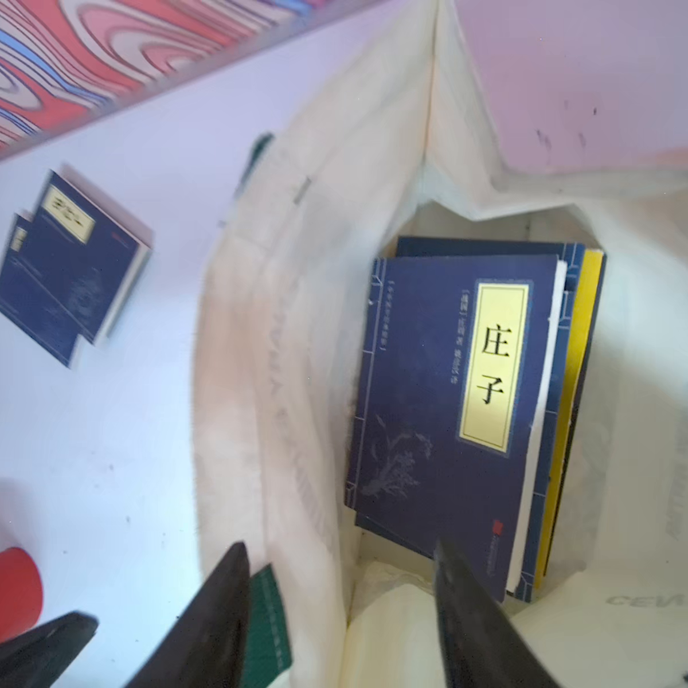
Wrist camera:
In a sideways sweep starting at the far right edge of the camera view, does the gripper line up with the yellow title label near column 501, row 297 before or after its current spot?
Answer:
before
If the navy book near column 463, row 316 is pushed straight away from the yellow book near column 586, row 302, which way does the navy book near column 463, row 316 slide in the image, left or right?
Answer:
left
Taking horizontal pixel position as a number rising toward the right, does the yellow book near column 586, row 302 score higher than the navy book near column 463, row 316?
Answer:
yes
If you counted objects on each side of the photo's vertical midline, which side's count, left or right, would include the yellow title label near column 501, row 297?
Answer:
right
